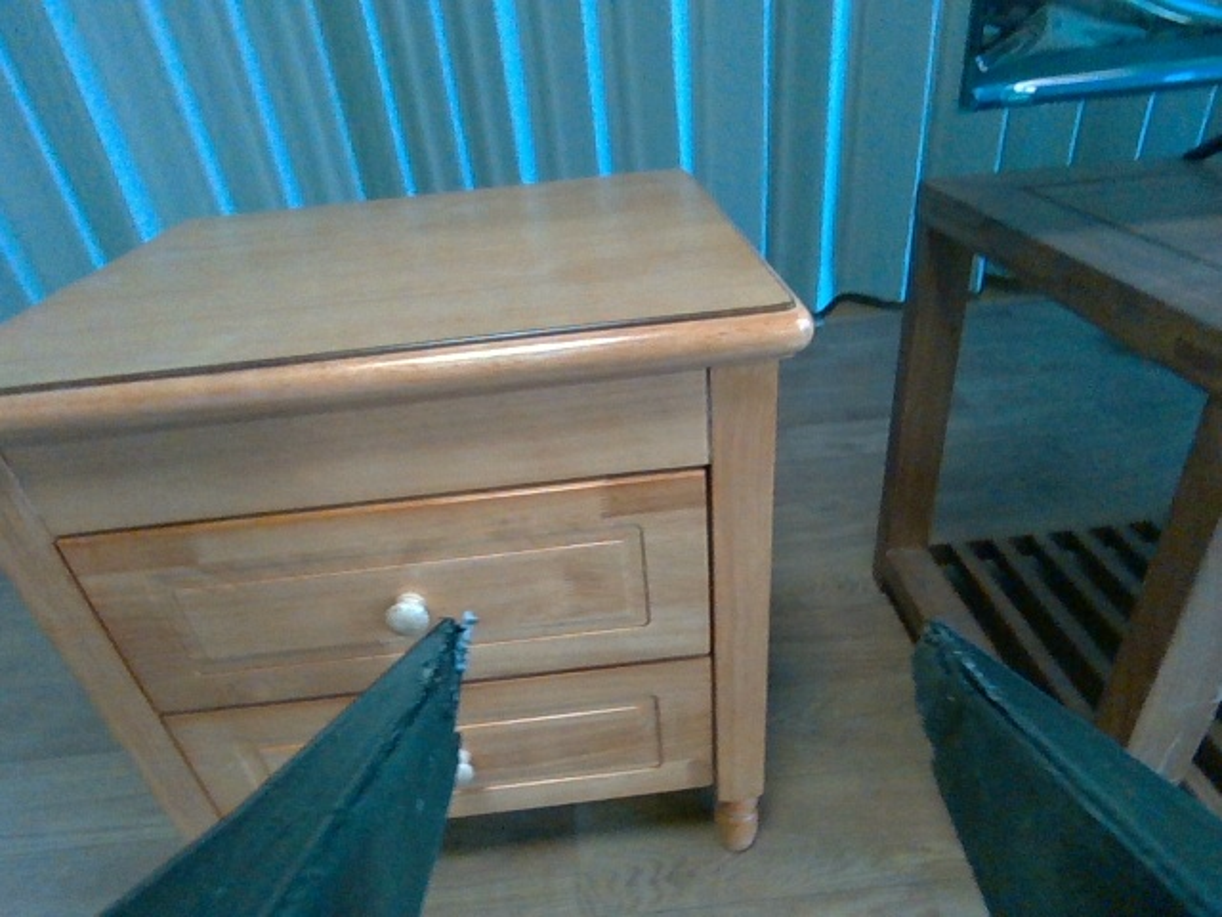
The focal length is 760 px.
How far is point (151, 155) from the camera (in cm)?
133.5
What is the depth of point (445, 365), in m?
0.377
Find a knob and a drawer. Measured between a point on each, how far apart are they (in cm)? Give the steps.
Knob: pixel (409, 612), depth ≈ 44.8 cm
Drawer: pixel (260, 610), depth ≈ 46.1 cm
Gap in the image plane ≈ 9.5 cm
Depth gap = 46.1 - 44.8 = 1.3 cm
Total distance = sqrt(gap in the image plane^2 + depth gap^2) = sqrt(9.5^2 + 1.3^2) = 9.6 cm
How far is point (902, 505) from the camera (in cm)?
83.7
